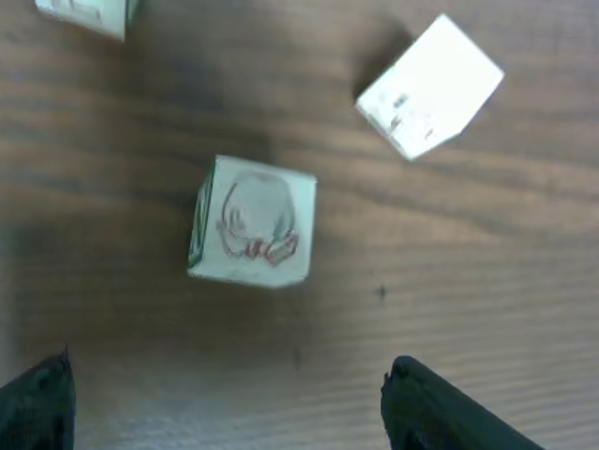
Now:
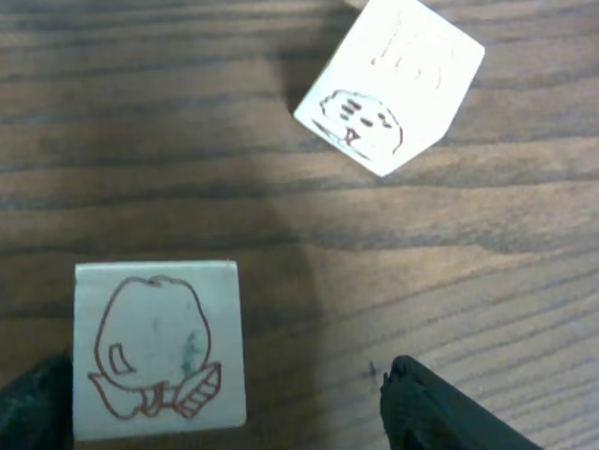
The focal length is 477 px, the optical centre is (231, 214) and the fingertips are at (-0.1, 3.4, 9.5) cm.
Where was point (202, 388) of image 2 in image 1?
[284, 248]
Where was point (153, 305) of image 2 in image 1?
[261, 191]
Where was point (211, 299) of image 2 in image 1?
[298, 196]
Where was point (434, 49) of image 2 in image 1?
[466, 71]
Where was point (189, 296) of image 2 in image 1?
[284, 191]
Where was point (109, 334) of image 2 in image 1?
[232, 202]
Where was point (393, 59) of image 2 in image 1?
[437, 71]
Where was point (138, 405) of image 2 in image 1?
[244, 248]
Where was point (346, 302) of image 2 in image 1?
[370, 239]
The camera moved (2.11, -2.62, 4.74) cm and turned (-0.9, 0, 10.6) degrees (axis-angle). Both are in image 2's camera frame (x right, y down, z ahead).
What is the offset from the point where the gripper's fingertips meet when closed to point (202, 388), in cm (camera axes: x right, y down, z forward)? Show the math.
Match in image 1: (284, 248)
Lens distortion: small
Corrected for the turn = (284, 248) rotated by (0.9, 0, -10.6) degrees = (289, 230)
Disparity in y = 230 − 388 = -158 px
Pixels from centre = 230 − 214 = 16 px
Depth = (focal length × move down − pixels from centre × move ahead) / disparity = (477 × (-2.62) − 16 × 4.74) / (-158) = (-1249.74 − 75.84) / (-158) = -1325.58 / (-158) = 8.4 cm
Right of the camera = (x − centre x) × depth / focal length = (202 − 231) × 8.4 / 477 = -0.5 cm
Down from the camera = (y − centre y) × depth / focal length = (388 − 214) × 8.4 / 477 = 3.1 cm
From the fingertips = (right, down, depth) − fingertips = (-0.5, 3.1, 8.4) − (-0.1, 3.4, 9.5) = (-0.4, -0.3, -1.1) cm
Would closing now pinch that exact spot? yes
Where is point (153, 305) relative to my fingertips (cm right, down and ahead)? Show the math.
Match in image 1: (261, 191)
Lens distortion: small
Corrected for the turn = (261, 191) rotated by (0.9, 0, -10.6) degrees = (256, 178)
Disparity in y = 178 − 305 = -127 px
Pixels from centre = 178 − 214 = -36 px
Depth = (focal length × move down − pixels from centre × move ahead) / disparity = (477 × (-2.62) − (-36) × 4.74) / (-127) = (-1249.74 − (-170.64)) / (-127) = -1079.1 / (-127) = 8.5 cm
Right of the camera = (x − centre x) × depth / focal length = (153 − 231) × 8.5 / 477 = -1.4 cm
Down from the camera = (y − centre y) × depth / focal length = (305 − 214) × 8.5 / 477 = 1.6 cm
From the fingertips = (right, down, depth) − fingertips = (-1.4, 1.6, 8.5) − (-0.1, 3.4, 9.5) = (-1.3, -1.8, -1.0) cm
Would closing now pinch that exact spot? no
